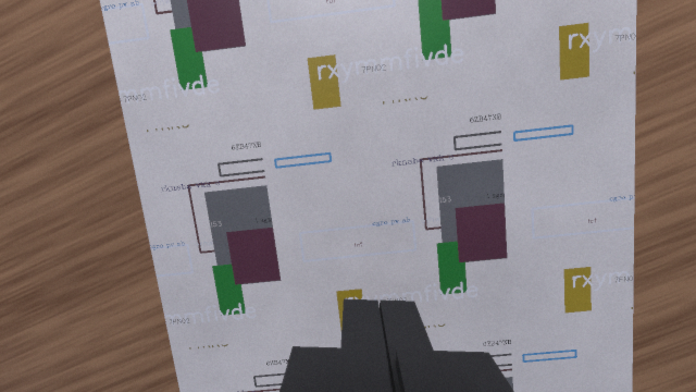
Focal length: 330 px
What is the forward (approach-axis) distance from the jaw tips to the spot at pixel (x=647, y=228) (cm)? 1.8 centimetres
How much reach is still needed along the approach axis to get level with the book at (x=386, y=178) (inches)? 0.3 inches
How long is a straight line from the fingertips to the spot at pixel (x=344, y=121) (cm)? 6.4 centimetres
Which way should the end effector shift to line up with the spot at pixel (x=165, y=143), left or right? left
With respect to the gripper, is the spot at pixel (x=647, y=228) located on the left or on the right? right
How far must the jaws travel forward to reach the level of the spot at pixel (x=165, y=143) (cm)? 0.9 centimetres
